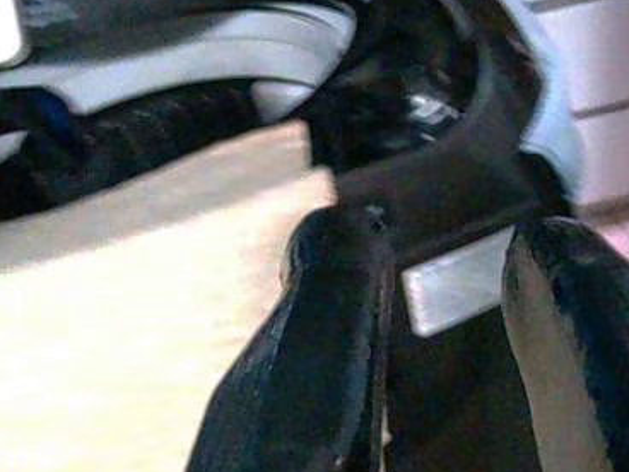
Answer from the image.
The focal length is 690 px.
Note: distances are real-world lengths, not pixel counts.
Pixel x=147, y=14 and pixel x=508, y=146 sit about 440 millimetres from each other.
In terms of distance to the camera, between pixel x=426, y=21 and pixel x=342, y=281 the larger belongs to pixel x=426, y=21.
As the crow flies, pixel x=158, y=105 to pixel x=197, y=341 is 484 millimetres.
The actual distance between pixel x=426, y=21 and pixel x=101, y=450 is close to 285 millimetres.
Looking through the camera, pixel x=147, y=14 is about 657 millimetres away.
